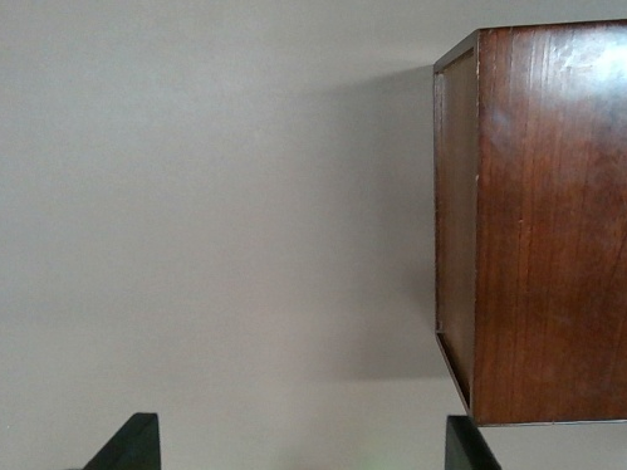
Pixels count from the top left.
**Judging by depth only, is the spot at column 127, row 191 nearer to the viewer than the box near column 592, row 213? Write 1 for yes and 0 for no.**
0

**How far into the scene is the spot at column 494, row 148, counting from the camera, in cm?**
It's about 38.8 cm away.

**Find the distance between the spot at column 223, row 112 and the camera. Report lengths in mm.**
About 609 mm.

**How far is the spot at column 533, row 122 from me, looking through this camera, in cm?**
Maybe 38.1 cm.

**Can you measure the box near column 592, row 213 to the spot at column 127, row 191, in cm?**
I'd say 53.2 cm.

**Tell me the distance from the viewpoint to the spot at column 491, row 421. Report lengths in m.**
Estimated at 0.436 m.

